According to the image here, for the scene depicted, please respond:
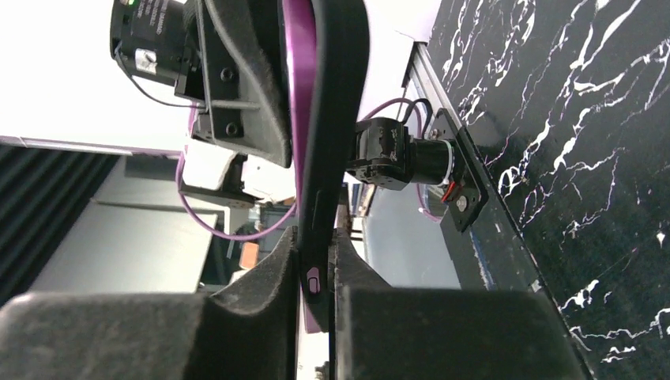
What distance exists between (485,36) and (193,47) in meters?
0.347

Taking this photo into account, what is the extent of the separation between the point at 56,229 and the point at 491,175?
344.0 centimetres

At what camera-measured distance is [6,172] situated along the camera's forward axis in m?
2.363

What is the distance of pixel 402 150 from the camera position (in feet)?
1.434

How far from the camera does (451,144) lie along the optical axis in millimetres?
462

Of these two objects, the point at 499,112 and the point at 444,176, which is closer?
the point at 499,112

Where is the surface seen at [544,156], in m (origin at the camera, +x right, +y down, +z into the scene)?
(0.184, -0.033, 0.298)

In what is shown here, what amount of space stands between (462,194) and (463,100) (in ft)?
0.434

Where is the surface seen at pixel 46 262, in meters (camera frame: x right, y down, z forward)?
(-2.289, 0.544, 2.678)

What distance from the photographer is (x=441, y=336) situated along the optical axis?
0.031 meters

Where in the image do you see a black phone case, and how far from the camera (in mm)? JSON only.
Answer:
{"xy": [344, 95], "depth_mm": 84}

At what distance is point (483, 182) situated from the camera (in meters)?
0.401

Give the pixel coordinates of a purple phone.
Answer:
(299, 79)

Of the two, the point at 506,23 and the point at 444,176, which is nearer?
the point at 506,23

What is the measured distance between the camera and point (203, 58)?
182mm

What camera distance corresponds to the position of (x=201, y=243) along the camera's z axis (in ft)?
10.017

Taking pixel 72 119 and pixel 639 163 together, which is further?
pixel 72 119

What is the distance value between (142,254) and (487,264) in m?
3.121

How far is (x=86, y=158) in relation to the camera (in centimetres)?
308.5
